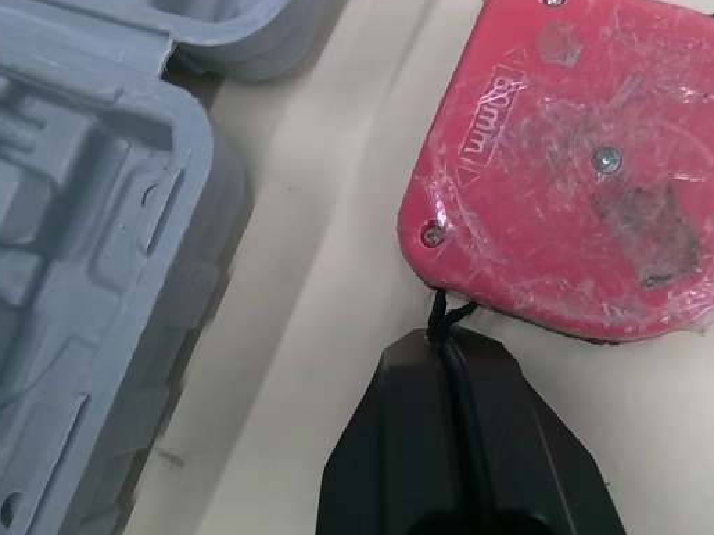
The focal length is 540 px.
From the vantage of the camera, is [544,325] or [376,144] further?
[376,144]

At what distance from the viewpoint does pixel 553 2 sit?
3.54 inches

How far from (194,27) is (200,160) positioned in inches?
1.05

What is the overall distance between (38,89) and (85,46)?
0.046 ft

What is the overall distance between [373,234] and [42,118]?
0.238 feet

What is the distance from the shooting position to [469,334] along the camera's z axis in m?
0.096

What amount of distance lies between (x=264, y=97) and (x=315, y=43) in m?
0.016

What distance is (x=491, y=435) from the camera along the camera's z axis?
0.065 m

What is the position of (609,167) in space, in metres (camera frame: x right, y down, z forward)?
(0.039, -0.016, 0.083)

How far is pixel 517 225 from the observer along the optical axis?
86 millimetres

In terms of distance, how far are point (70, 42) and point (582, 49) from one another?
0.320 ft

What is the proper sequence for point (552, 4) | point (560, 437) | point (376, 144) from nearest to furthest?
point (560, 437) → point (552, 4) → point (376, 144)

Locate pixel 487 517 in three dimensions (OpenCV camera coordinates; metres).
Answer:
(0.014, 0.027, 0.058)

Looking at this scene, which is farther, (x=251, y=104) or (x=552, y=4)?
(x=251, y=104)

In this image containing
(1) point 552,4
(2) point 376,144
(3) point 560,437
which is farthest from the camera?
(2) point 376,144

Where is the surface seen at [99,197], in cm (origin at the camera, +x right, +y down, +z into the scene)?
(-5.3, -1.4, 11.5)

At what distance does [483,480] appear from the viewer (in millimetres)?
60

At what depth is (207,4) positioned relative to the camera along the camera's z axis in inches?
4.63

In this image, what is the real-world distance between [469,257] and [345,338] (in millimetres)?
31

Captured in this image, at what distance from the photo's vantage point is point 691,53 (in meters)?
0.084

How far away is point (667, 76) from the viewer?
3.30 inches

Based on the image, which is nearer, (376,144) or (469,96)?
(469,96)

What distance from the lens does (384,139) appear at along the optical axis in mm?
112
